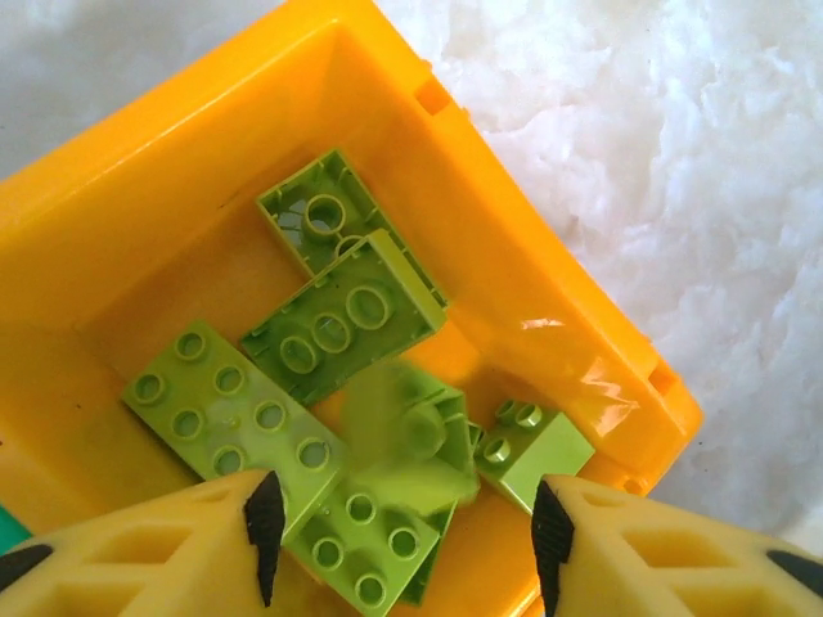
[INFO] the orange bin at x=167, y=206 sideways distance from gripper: 0.061m to the left.
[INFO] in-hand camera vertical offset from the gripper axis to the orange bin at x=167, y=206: 0.040m up.
